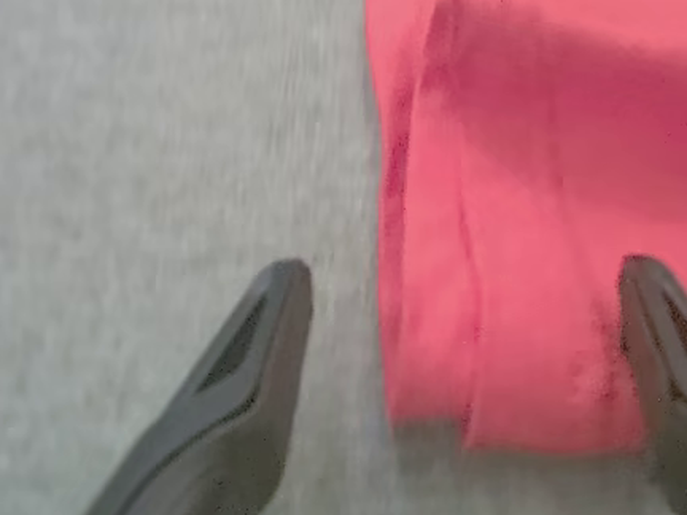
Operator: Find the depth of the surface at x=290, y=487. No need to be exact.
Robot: About 10 centimetres
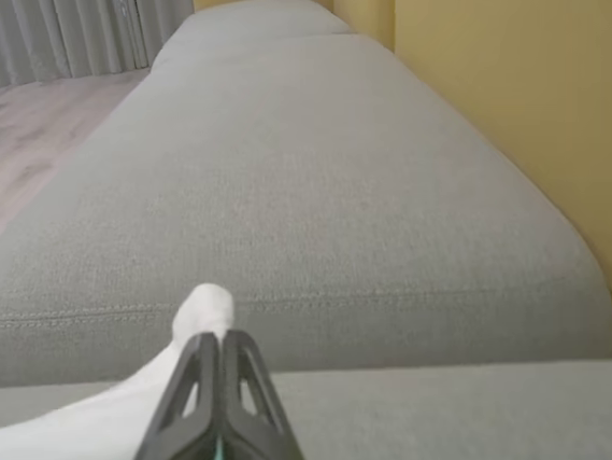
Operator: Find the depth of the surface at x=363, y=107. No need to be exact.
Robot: About 72 centimetres
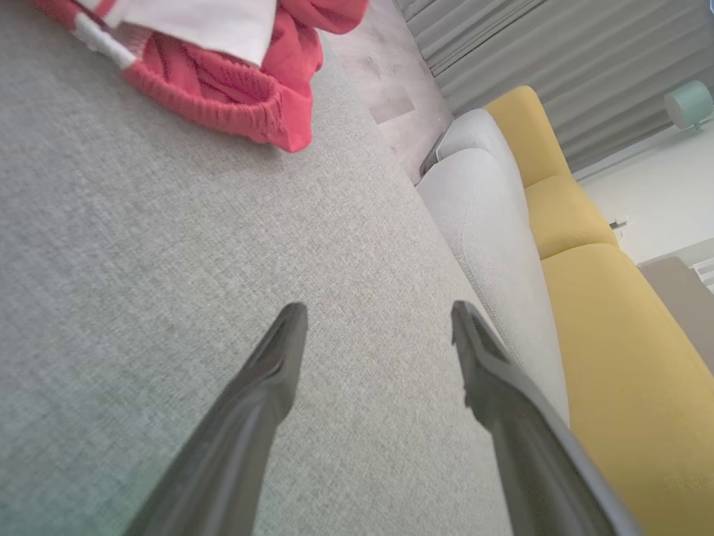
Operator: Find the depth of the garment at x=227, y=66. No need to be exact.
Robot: About 16 centimetres
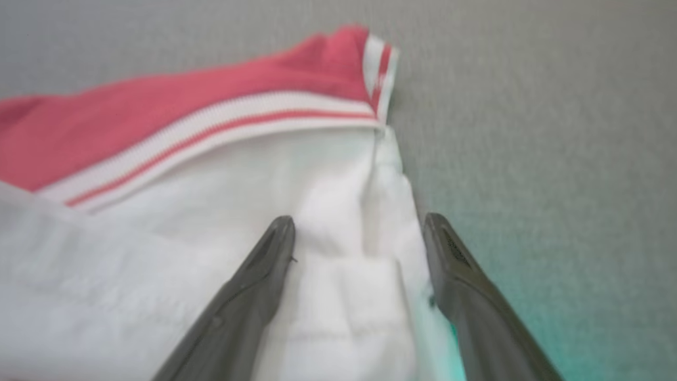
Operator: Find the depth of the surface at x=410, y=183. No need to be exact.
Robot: About 11 centimetres
